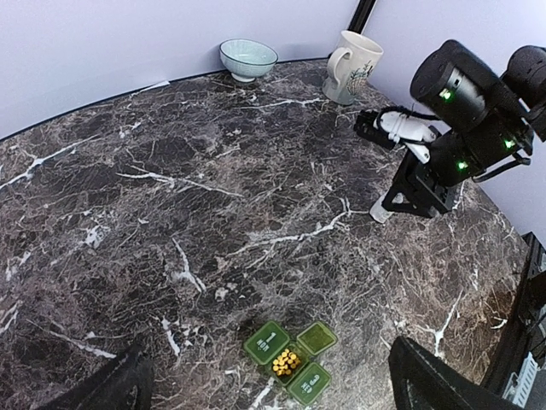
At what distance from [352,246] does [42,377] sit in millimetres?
394

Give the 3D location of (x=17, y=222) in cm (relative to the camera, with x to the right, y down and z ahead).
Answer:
(-30.6, 2.0, 27.0)

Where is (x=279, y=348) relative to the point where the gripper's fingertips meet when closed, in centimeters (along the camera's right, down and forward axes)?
(1.0, 7.9, 16.1)

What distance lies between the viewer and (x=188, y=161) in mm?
388

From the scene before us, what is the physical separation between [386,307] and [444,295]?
0.114m

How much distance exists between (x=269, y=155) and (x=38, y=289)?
35.4 centimetres

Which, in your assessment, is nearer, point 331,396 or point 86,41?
point 331,396

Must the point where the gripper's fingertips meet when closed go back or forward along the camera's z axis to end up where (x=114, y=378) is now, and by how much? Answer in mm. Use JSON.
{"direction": "back", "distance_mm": 25}

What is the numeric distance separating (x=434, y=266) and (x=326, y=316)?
0.680 ft

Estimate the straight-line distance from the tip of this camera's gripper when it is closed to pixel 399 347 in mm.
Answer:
44

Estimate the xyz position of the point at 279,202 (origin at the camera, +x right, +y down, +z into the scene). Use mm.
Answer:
(18, -5, 386)

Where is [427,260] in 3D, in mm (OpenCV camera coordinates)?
(245, 81, 391)

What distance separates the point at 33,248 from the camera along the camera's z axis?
0.857ft

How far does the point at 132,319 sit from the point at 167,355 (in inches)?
1.99

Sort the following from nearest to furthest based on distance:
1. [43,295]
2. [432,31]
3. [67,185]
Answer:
[43,295], [67,185], [432,31]

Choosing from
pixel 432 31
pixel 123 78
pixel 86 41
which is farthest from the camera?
pixel 432 31

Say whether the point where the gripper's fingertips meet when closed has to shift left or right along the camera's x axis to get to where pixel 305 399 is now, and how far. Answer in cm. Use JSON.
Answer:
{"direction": "right", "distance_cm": 3.5}

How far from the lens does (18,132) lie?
35.2cm

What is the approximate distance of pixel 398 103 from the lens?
726 millimetres

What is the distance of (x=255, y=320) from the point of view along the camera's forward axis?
28.8cm

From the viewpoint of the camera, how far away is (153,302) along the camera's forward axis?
0.272 meters

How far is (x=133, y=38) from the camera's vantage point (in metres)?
0.400

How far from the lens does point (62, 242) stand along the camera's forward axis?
278mm

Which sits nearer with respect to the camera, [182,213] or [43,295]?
[43,295]

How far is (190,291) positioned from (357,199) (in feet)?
0.893

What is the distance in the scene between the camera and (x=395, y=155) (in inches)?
20.53

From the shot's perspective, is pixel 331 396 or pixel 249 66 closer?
pixel 331 396
